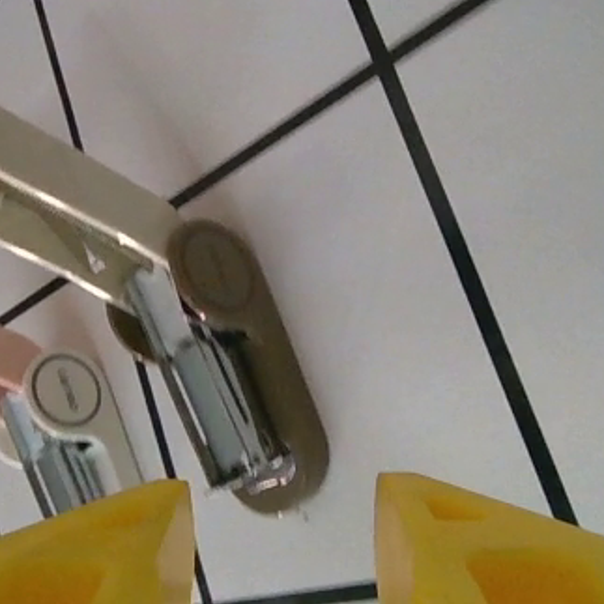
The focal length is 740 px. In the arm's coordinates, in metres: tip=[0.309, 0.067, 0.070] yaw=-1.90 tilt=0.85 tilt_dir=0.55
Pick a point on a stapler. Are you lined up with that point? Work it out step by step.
Stapler: pixel (180, 281)
Spot straight below the gripper: (490, 430)
Offset right in the picture ≈ -0.055 m
Offset up in the picture ≈ 0.029 m
Picture right, in the arm's axes = (cos(yaw), sin(yaw)) = (cos(-1.90), sin(-1.90)) = (-0.323, -0.946)
Picture up, in the arm's axes = (-sin(yaw), cos(yaw)) = (0.946, -0.323)
Move = offset right × picture right + offset up × picture up = -0.055 × (-0.323, -0.946) + 0.029 × (0.946, -0.323) = (0.045, 0.043) m
New position = tip + move = (0.309, 0.067) + (0.045, 0.043) = (0.354, 0.110) m
Length of the move = √(0.045² + 0.043²) = 0.062 m
Lined up (within 0.02 m)? 0.062 ≥ 0.02, so no
